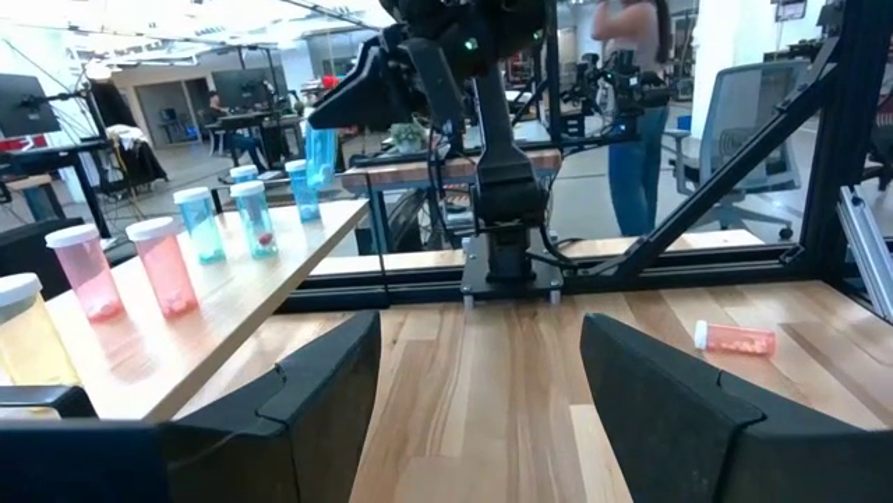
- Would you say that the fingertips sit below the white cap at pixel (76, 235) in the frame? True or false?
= True.
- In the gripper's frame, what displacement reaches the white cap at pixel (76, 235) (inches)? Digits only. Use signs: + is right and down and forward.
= (-9.8, 1.2, 6.9)
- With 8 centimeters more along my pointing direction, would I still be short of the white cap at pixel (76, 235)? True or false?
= True.
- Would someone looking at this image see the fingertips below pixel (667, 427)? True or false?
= False.
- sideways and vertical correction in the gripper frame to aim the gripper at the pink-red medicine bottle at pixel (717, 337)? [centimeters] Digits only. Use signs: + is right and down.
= (24.8, 16.7)
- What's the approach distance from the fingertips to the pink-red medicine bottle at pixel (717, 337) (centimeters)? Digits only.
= 28.4
